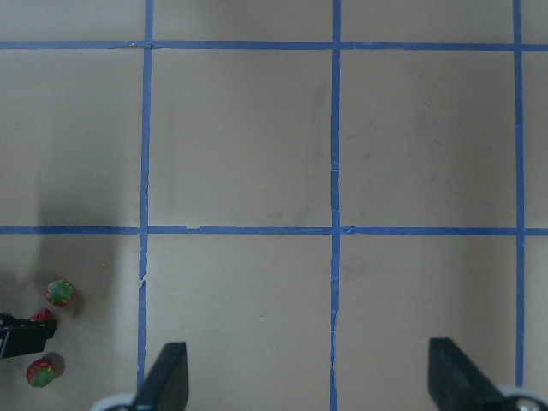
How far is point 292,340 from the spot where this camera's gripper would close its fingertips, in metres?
0.357

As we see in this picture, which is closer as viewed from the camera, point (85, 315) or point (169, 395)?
point (169, 395)

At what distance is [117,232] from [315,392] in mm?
320

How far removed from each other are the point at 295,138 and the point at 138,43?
0.236 metres

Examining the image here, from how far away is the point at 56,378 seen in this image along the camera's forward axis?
1.627 feet

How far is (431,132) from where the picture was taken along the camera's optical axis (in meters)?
0.510

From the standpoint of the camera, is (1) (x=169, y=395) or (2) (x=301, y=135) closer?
(1) (x=169, y=395)

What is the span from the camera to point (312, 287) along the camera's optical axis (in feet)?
1.648

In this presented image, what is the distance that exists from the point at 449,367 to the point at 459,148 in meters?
0.441

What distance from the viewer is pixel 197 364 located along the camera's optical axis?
19.59 inches

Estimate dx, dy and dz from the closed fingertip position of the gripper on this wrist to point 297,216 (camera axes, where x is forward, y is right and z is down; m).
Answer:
(0.345, 0.016, -0.046)

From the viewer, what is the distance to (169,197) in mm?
505

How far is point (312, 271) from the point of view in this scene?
1.650 ft

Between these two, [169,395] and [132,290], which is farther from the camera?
[132,290]

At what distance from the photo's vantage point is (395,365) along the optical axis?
19.67 inches

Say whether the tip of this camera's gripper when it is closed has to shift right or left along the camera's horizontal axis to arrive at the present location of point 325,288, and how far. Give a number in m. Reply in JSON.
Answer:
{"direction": "right", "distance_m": 0.052}

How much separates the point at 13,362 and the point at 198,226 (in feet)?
0.945

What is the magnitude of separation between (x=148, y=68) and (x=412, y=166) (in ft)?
1.181

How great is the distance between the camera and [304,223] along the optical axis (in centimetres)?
50.5

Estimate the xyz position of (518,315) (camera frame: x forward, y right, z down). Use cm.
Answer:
(50.3, 30.9, 13.8)

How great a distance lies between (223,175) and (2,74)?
0.314 m

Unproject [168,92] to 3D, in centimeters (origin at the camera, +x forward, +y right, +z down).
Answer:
(50.9, -13.7, -14.7)

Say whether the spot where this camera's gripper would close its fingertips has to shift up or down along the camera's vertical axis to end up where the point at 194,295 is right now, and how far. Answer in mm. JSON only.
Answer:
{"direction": "down", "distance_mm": 54}

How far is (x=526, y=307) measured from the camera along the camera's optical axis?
503mm

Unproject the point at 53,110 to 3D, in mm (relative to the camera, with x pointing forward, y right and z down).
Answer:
(507, -283, -123)
